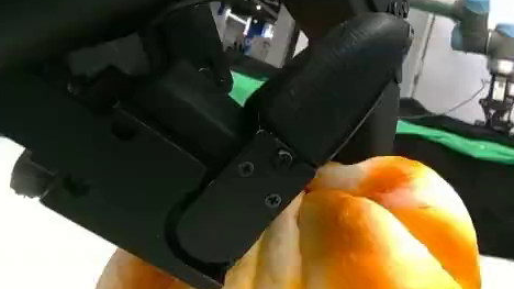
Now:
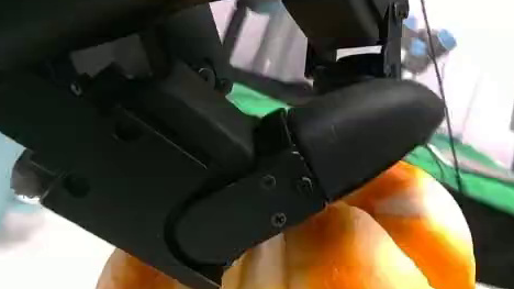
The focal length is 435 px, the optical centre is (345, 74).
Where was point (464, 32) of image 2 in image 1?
out of view
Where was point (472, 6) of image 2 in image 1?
out of view
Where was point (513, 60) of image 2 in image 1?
out of view
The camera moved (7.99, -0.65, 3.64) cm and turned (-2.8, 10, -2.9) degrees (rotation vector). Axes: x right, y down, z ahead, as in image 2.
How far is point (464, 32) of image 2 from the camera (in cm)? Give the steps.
Same point in image 1: out of view, so can't triangulate
Depth ≈ 190.5 cm
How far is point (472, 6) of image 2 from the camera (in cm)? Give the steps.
Same point in image 1: out of view, so can't triangulate
Depth ≈ 191.1 cm
